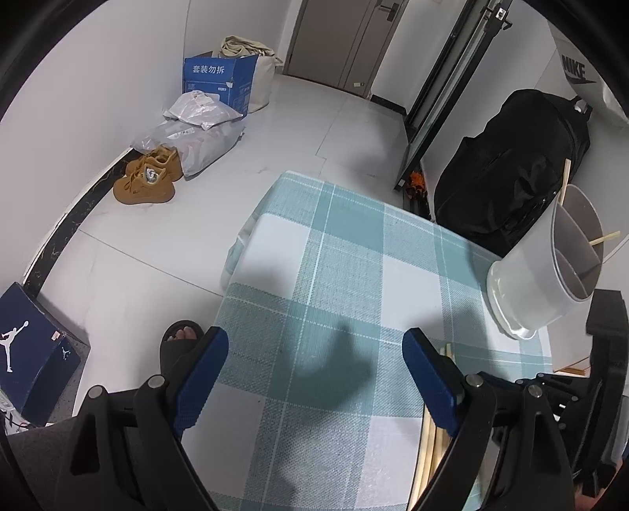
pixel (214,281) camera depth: 602 mm
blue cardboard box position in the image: (218,81)
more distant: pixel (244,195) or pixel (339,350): Pixel (244,195)
